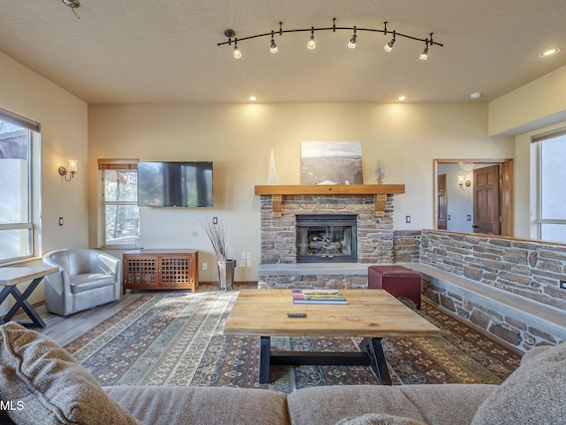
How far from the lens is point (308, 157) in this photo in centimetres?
432

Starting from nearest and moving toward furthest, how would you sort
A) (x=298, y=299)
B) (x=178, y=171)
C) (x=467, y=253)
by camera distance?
(x=298, y=299) → (x=467, y=253) → (x=178, y=171)

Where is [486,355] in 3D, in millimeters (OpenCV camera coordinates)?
(1728, 1221, 2333)

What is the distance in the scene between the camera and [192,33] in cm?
259

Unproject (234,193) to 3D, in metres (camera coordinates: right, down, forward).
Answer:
(-0.82, -0.31, 4.33)

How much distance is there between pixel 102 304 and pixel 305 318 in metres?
2.86

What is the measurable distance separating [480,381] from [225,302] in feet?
8.79

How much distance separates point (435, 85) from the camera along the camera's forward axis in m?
3.83

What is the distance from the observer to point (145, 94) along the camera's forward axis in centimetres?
388

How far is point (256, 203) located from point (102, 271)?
238cm

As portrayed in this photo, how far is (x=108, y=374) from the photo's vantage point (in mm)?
1930

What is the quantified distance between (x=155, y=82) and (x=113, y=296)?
2.92 meters

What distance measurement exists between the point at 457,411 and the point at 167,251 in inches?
154

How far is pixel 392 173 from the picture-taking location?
14.7ft

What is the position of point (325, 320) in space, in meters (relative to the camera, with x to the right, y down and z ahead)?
(0.29, 0.75, 1.83)

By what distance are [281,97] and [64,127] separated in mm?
3243

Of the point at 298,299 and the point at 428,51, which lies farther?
the point at 428,51

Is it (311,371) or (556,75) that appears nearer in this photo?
(311,371)

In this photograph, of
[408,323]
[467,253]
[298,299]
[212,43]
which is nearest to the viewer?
[408,323]

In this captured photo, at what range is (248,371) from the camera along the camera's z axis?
2010 millimetres

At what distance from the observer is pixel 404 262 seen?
4365mm

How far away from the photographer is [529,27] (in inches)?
105
